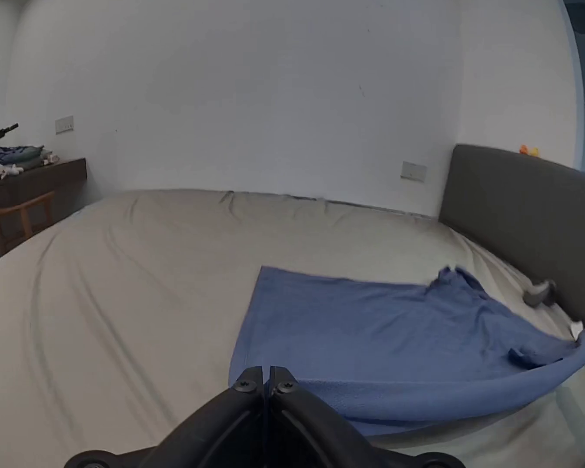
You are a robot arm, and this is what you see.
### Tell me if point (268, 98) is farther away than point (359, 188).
no

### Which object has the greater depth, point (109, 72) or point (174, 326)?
point (109, 72)

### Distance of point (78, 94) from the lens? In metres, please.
0.974 m

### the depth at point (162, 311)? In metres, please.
0.392 m

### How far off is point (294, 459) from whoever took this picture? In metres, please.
0.061 m

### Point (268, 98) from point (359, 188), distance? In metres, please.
0.697 m

